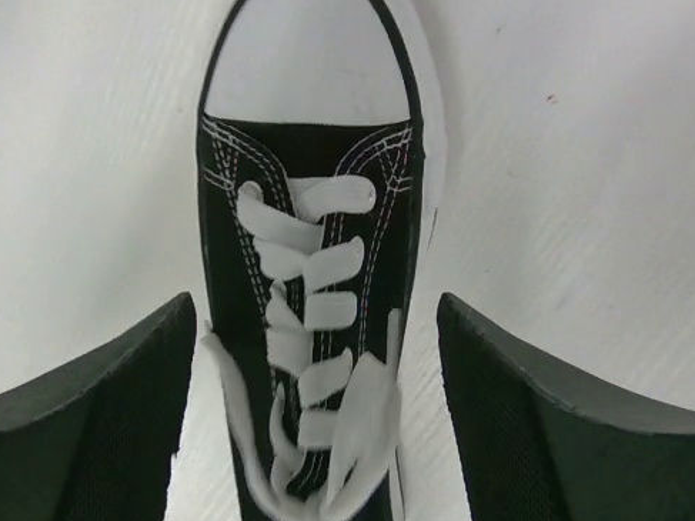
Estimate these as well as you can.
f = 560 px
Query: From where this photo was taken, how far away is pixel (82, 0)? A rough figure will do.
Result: 229 millimetres
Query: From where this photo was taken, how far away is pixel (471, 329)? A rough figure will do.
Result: 117 millimetres
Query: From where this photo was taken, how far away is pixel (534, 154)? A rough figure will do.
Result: 208 millimetres
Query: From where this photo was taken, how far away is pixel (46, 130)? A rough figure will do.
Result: 248 millimetres
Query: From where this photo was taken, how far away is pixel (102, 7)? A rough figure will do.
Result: 228 millimetres
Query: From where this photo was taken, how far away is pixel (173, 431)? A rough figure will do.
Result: 125 millimetres
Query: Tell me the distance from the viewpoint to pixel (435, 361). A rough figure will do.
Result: 236 millimetres
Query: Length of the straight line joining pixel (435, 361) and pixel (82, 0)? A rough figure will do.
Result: 216 millimetres
